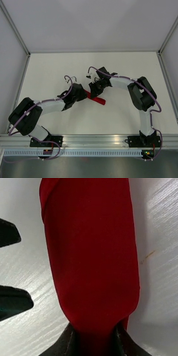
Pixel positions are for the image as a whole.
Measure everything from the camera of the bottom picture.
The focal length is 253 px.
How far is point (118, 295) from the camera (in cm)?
11.9
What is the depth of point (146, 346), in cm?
14.3
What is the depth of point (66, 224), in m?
0.114
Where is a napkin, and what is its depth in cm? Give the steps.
Position in the image: (91, 251)
Opposite edges: (57, 292), (139, 282)
Apparent size = √((139 − 57)² + (292 − 282)²) = 83 px
Physical size ≈ 4.0 cm
Depth = focal length × physical size ÷ apparent size = 253 × 4.0 ÷ 83 = 12.2 cm
